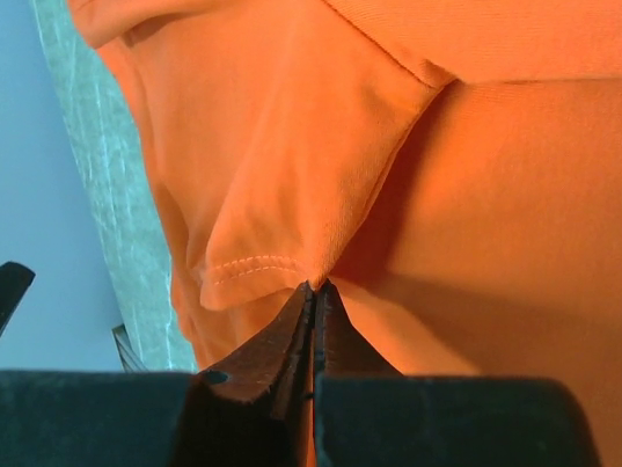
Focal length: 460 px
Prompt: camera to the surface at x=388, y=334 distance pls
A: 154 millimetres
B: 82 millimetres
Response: A

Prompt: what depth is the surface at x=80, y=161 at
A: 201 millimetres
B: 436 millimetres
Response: B

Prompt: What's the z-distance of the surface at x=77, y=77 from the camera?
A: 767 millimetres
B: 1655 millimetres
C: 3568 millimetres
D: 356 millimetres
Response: D

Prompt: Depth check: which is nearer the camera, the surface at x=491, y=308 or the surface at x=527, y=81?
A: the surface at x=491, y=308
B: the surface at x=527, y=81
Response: B

